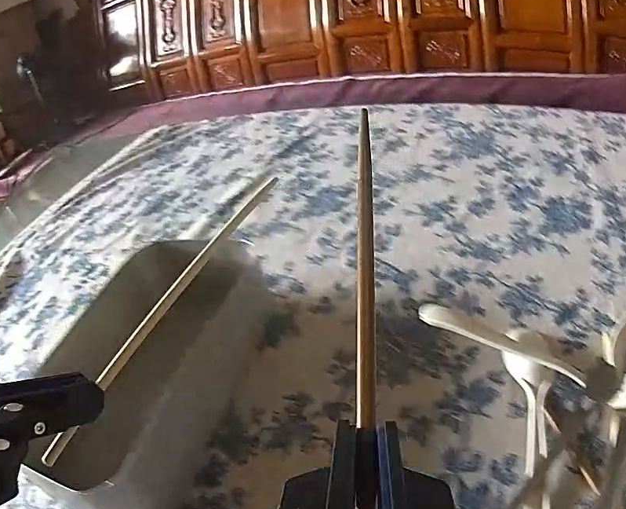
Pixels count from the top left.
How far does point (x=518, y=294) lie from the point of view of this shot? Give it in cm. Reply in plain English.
Point (x=518, y=294) lies at roughly 31.5 centimeters from the camera.
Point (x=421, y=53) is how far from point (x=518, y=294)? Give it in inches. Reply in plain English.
Straight-line distance, point (x=518, y=294) to point (x=421, y=53): 42.3 inches.
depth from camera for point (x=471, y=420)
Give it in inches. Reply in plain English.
The distance from the camera to point (x=471, y=420) is 9.6 inches.
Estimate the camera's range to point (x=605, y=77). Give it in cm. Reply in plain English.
Looking through the camera, point (x=605, y=77) is about 96.6 centimeters away.
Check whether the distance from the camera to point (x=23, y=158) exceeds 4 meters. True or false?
False.
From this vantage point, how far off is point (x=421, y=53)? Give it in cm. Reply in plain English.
The range from the camera to point (x=421, y=53) is 121.0 centimeters.
